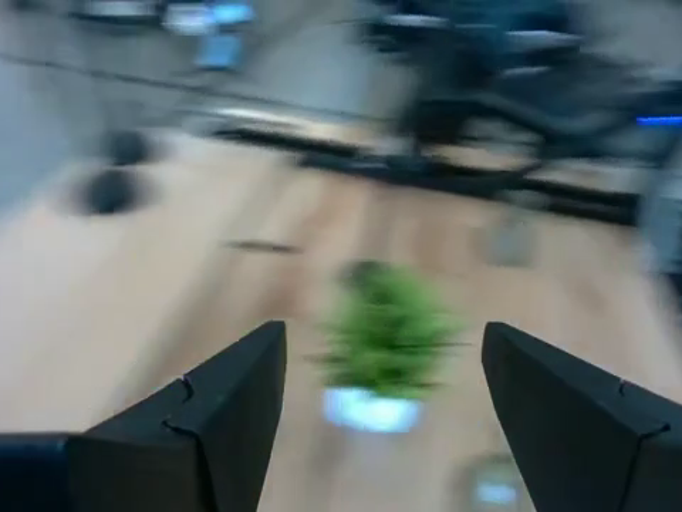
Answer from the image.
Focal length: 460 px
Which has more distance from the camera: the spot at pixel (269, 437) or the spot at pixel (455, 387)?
The spot at pixel (455, 387) is further.
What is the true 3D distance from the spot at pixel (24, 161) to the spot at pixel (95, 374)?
Somewhere around 89.5 in.
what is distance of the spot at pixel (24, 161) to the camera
Estimated at 88.2 in.
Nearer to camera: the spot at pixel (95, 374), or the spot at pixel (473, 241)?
The spot at pixel (95, 374), I think.
